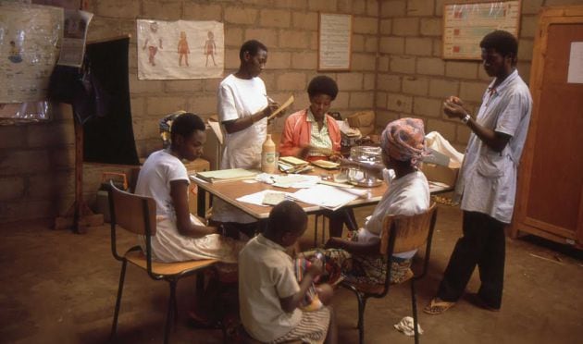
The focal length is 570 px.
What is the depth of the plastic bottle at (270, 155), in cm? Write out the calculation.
Edges: (270, 133), (268, 173)
Real size ~ 23.6 cm
Size in the image = sqrt((270 - 268)**2 + (173 - 133)**2) = 40 px
Depth = focal length * real size / size in the image = 570 * 23.6 / 40 = 336.3 cm
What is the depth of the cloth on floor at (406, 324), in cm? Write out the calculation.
Edges: (393, 326), (420, 326)
Real size ~ 15.3 cm
Size in the image = 420 - 393 = 27 px
Depth = focal length * real size / size in the image = 570 * 15.3 / 27 = 323.0 cm
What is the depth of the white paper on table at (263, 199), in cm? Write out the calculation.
Edges: (236, 199), (286, 197)
Real size ~ 25.6 cm
Size in the image = sqrt((286 - 236)**2 + (199 - 197)**2) = 50 px
Depth = focal length * real size / size in the image = 570 * 25.6 / 50 = 291.8 cm
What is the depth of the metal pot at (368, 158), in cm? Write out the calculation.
Edges: (365, 145), (365, 187)
Real size ~ 24.1 cm
Size in the image = 187 - 145 = 42 px
Depth = focal length * real size / size in the image = 570 * 24.1 / 42 = 327.1 cm
